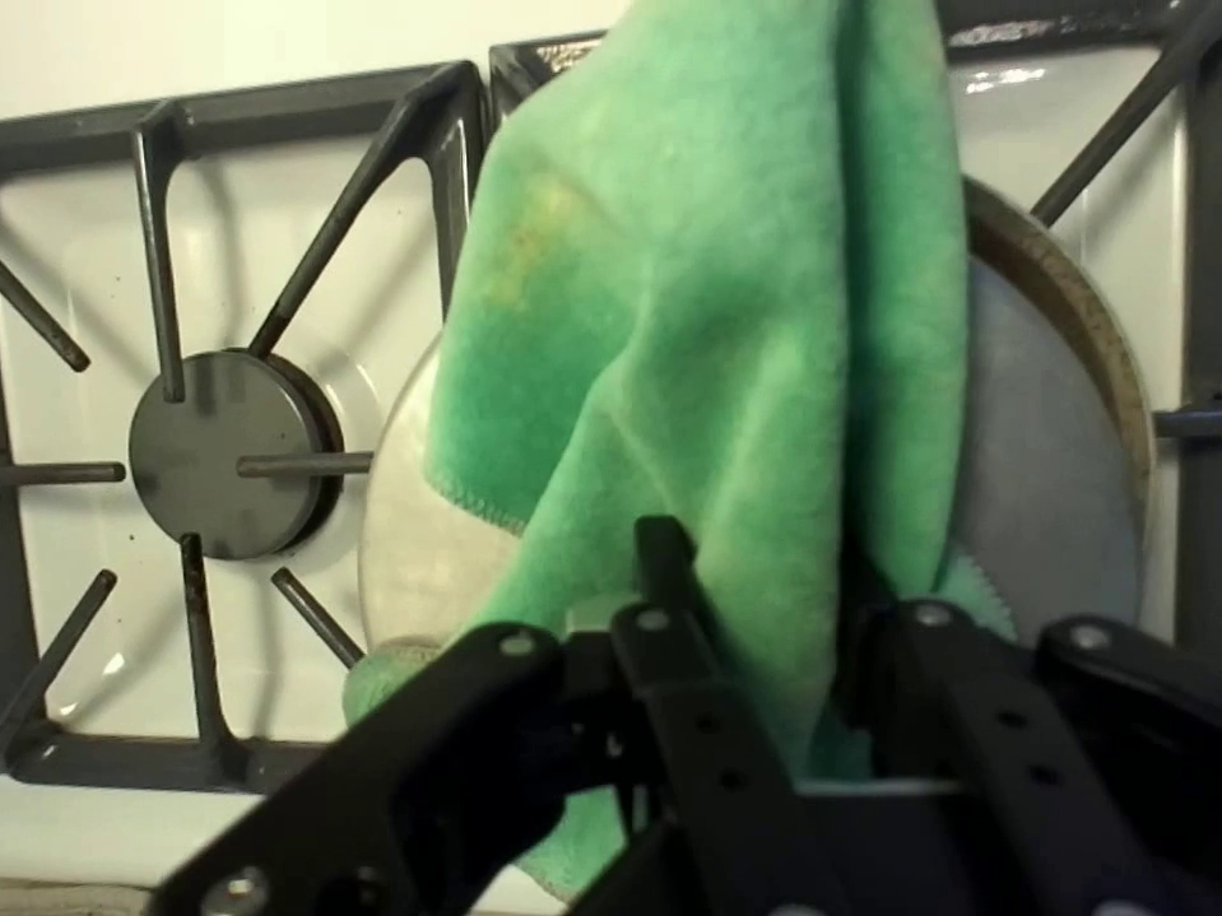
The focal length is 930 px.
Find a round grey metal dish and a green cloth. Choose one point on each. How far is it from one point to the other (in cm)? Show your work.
Round grey metal dish: at (1049, 524), depth ≈ 17.7 cm
Green cloth: at (704, 342), depth ≈ 14.4 cm
Gap across the image ≈ 7.6 cm
Depth gap = 17.7 − 14.4 = 3.3 cm
Total distance = √(gap across the image² + depth gap²) = √(7.6² + 3.3²) = 8.3 cm
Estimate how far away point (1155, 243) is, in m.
0.288
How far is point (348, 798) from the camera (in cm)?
9.3
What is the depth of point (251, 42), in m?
0.336
